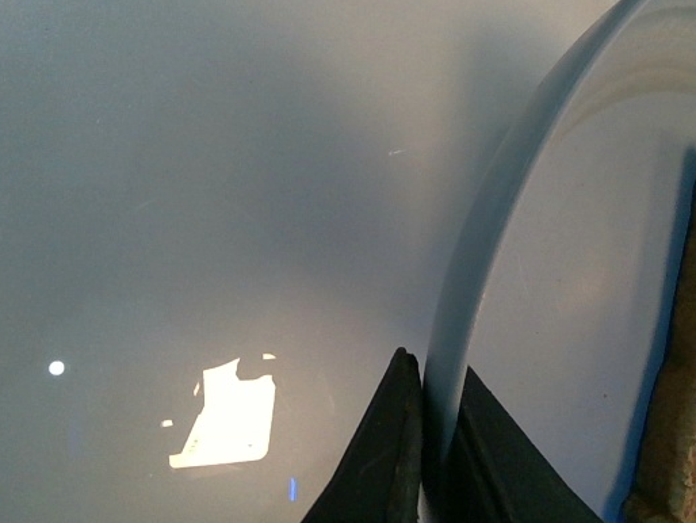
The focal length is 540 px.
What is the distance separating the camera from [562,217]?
122 millimetres

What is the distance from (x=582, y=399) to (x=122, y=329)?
250 millimetres

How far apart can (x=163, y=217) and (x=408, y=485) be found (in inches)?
10.96

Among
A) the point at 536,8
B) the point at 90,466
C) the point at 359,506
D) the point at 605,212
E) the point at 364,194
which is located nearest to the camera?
the point at 359,506

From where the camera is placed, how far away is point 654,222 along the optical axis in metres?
0.14

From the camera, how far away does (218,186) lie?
333 millimetres

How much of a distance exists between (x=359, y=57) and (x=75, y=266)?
228 millimetres

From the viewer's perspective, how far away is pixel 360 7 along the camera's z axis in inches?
14.97

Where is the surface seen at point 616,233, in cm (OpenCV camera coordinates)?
(6.9, -0.7, 13.4)

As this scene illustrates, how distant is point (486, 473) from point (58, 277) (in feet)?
0.91

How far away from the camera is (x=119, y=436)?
0.30m

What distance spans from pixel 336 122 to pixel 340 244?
0.08 metres

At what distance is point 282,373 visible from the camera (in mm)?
351

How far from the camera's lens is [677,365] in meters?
0.14

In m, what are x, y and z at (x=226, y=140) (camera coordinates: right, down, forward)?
(-0.074, -0.075, 0.335)

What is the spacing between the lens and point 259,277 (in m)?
0.34

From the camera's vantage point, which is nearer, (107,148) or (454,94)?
(107,148)

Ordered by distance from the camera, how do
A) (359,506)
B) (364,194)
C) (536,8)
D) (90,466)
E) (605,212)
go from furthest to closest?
(536,8) → (364,194) → (90,466) → (605,212) → (359,506)

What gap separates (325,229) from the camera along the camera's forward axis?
1.202 ft

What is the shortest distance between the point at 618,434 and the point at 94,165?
0.28 m

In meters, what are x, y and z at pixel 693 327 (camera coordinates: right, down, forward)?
(0.095, 0.018, 0.143)

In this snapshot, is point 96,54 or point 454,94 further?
point 454,94

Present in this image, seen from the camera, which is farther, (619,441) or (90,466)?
(90,466)
